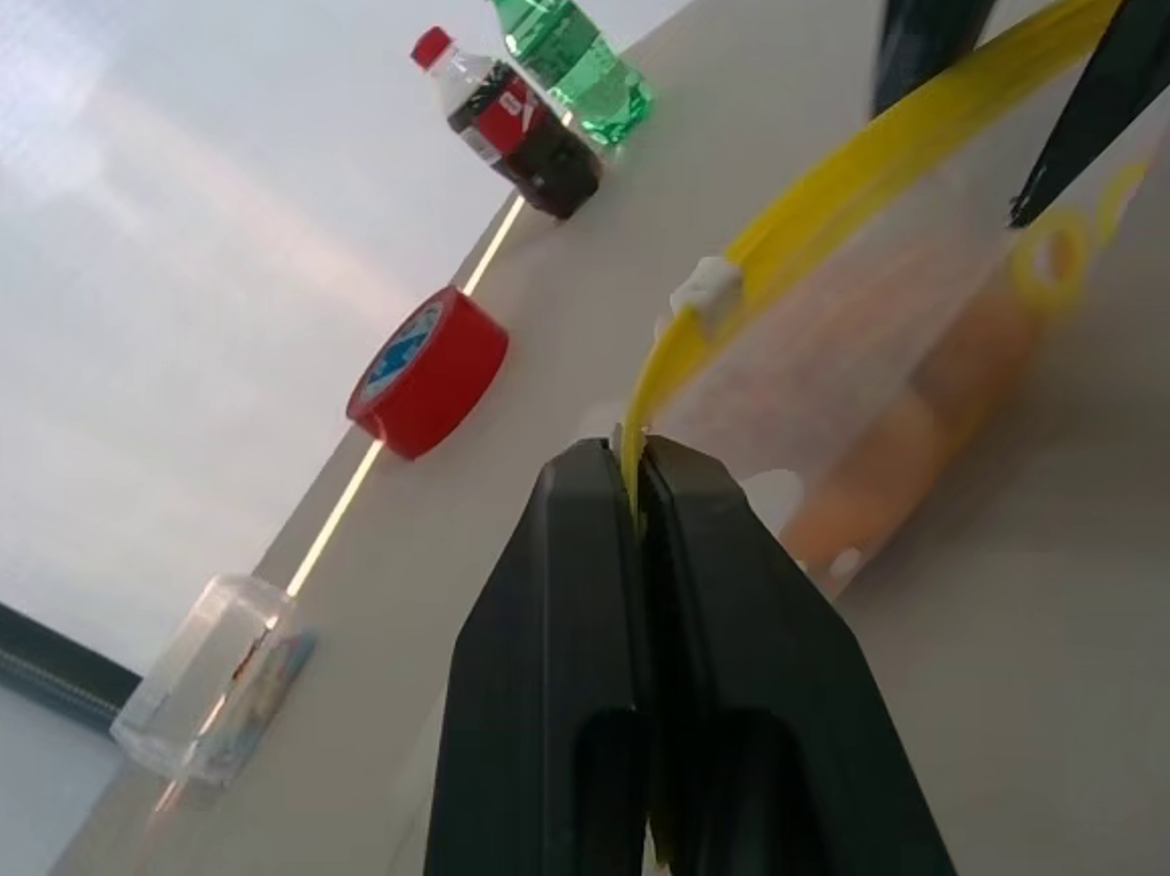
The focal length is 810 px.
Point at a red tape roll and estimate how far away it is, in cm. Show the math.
Pixel: (430, 375)
Opposite edges: (381, 439), (479, 308)
Size in pixels = √((479 - 381)² + (439 - 308)²) = 164 px
Physical size ≈ 10.2 cm
Distance = focal length × physical size / size in pixels = 810 × 10.2 / 164 = 50.4 cm
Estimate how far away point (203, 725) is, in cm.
44.6
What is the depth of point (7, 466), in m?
0.734
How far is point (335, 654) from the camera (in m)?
0.401
